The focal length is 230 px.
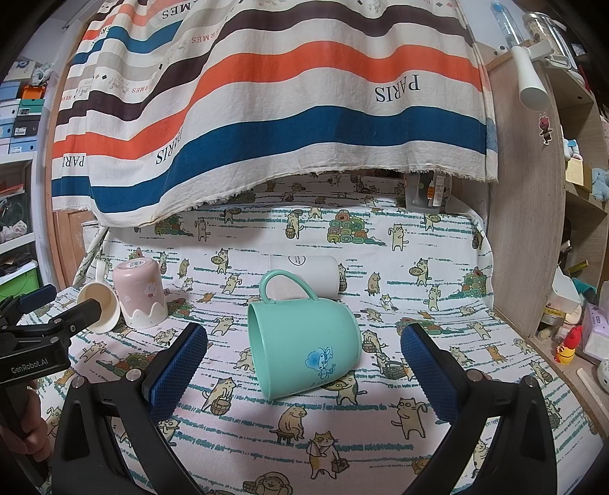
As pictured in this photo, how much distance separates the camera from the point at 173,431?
0.443 ft

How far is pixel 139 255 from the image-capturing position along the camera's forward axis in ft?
1.523

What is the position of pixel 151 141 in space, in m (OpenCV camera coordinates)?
(-0.344, -0.259, 0.395)

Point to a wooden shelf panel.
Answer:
[525,229]

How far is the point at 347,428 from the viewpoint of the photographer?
155 millimetres

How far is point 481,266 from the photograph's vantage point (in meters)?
0.384

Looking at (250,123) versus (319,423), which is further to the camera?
(250,123)

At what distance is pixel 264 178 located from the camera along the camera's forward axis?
1.236 ft

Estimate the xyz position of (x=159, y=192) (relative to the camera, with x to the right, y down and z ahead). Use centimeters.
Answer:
(-28.8, -12.9, 38.6)

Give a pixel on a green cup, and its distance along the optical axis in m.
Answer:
[305, 343], 0.170 m

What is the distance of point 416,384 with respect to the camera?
0.199 meters

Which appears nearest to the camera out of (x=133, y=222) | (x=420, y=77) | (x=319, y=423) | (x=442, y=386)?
(x=442, y=386)

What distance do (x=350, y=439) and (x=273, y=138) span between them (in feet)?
1.385

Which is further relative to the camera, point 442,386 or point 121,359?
point 121,359

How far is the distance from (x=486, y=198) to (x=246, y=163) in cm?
47.3

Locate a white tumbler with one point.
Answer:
[305, 274]

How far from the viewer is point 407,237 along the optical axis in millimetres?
408

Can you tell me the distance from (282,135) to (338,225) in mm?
191

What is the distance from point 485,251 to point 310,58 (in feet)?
1.597

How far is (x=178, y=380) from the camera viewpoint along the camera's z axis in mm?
73
